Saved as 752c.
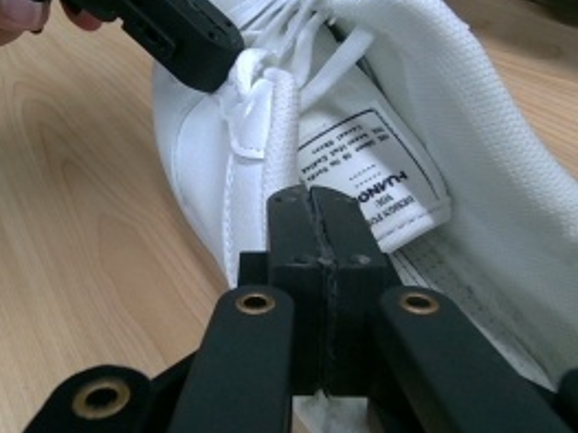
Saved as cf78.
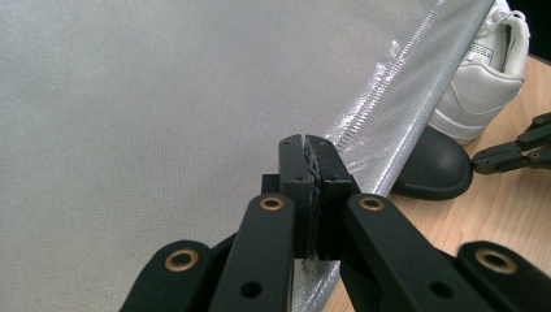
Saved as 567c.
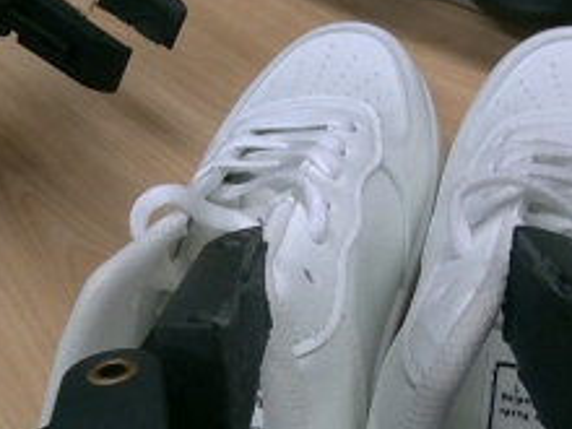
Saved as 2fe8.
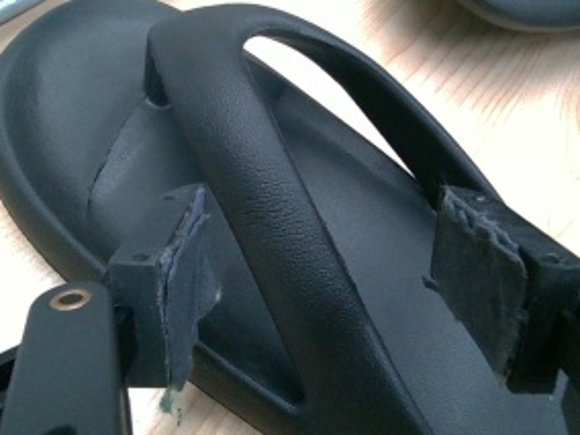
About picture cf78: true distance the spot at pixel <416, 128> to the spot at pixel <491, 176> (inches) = 11.4
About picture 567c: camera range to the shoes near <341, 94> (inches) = 8.3
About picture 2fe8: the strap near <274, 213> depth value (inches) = 4.6
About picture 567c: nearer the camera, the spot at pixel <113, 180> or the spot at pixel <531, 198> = spot at pixel <531, 198>
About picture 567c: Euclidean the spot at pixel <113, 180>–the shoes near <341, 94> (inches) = 6.2
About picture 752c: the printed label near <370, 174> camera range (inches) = 5.6
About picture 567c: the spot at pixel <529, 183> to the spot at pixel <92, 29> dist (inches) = 6.7
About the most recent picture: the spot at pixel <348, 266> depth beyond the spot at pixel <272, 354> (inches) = 1.1
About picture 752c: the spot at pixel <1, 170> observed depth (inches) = 11.3
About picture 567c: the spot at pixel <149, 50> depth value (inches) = 15.3
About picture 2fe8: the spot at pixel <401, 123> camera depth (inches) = 6.3
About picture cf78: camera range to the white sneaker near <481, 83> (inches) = 10.8
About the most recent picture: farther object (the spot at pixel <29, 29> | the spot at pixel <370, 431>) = spot at pixel <29, 29>
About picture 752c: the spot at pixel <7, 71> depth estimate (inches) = 14.1
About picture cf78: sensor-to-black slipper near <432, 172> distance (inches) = 11.2
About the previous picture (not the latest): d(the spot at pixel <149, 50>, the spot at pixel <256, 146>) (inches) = 8.9
